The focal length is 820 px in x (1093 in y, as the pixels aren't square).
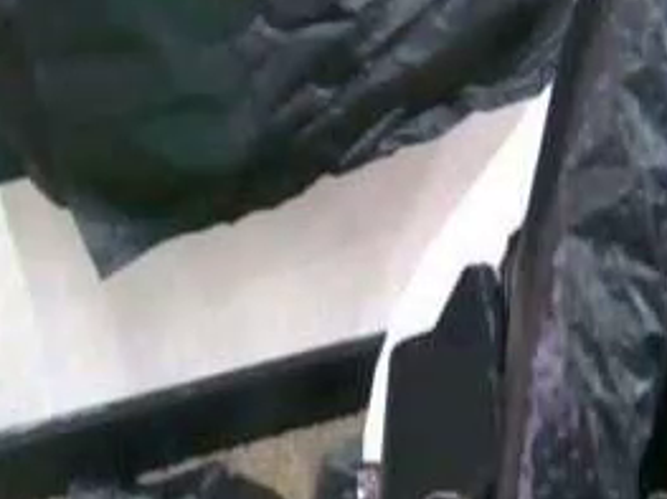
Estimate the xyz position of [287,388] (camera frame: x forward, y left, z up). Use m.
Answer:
(0.599, 0.030, -0.077)

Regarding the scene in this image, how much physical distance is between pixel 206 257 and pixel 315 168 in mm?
154

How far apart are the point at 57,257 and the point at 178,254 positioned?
0.231ft

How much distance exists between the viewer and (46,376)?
0.536 metres

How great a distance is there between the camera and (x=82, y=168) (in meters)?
0.378

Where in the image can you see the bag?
(584, 416)

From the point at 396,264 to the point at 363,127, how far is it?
0.192 meters

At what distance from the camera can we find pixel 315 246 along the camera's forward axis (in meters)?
0.560

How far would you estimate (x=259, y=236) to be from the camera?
0.544 metres

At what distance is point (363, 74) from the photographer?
39.5 centimetres

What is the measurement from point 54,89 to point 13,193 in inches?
4.94

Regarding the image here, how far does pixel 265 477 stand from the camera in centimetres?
59.0

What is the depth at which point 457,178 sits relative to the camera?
0.571 m

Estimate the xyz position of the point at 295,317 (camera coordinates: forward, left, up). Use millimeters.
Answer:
(582, 24, -37)

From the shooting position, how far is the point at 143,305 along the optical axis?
0.536 metres
